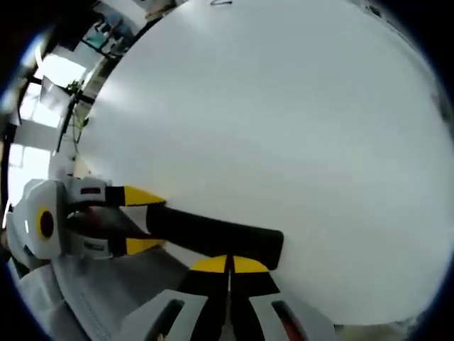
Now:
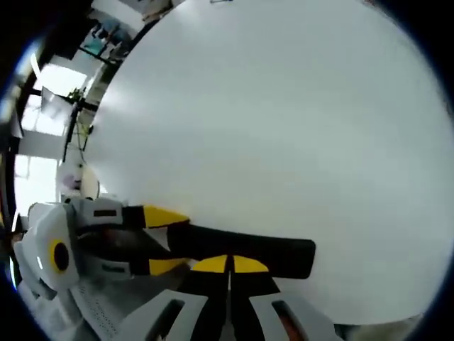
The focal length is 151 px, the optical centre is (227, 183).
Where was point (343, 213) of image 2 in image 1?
[319, 205]
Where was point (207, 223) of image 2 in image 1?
[185, 209]
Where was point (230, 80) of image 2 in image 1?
[218, 78]
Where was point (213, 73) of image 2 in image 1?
[203, 71]
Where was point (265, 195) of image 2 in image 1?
[240, 183]
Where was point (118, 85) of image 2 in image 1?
[116, 79]
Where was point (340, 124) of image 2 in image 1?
[318, 119]
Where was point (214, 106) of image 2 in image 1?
[200, 102]
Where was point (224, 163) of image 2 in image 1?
[204, 152]
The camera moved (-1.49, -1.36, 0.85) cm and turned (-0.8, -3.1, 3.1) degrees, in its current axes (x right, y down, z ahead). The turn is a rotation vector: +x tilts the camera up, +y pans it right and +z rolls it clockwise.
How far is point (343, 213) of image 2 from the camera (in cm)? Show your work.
Same point in image 1: (319, 205)
Lens distortion: too large to triangulate
Depth by eye: about 10.4 cm
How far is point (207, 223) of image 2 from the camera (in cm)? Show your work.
Same point in image 1: (185, 209)
Lens distortion: small
Without the rotation = (185, 209) rotated by (0.8, 3.1, -3.1) degrees = (195, 208)
Shift in y = 208 - 223 = -15 px
Pixels from centre = 208 - 183 = 25 px
Depth = (focal length * move down - pixels from centre * move ahead) / shift = (151 * (-1.36) - 25 * 0.85) / (-15) = (-205.36 - 21.25) / (-15) = -226.61 / (-15) = 15.1 cm
